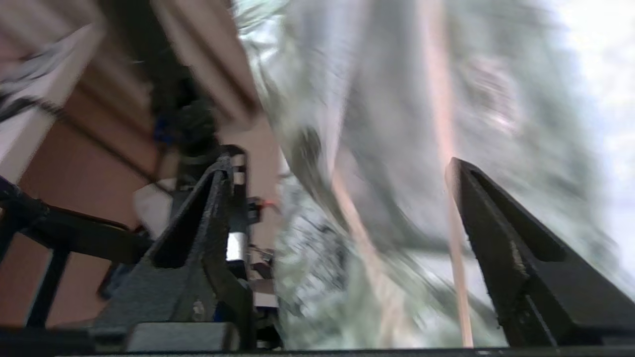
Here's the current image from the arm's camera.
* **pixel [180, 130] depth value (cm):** 51.9
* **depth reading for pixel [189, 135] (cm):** 53.1
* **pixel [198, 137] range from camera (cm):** 54.1
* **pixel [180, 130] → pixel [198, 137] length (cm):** 3.2
